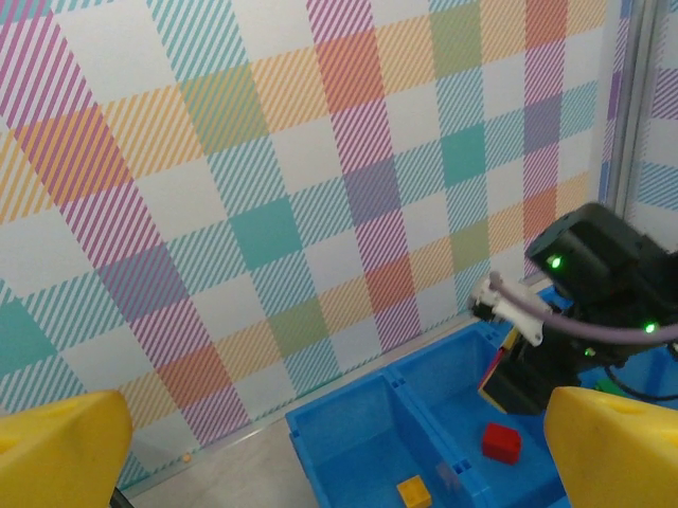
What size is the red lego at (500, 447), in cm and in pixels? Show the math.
Real size ≈ 4.4 cm
Opposite edges: (496, 460), (507, 427)
Apparent size = sqrt((507 - 496)^2 + (460 - 427)^2) = 35 px
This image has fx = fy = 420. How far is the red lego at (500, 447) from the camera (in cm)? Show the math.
Depth = focal length * real size / apparent size = 420 * 4.4 / 35 = 52.8 cm
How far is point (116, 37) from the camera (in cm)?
43.1
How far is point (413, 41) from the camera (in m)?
0.573
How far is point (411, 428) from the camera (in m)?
0.531
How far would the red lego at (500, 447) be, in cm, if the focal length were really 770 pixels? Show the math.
Depth = focal length * real size / apparent size = 770 * 4.4 / 35 = 96.8 cm
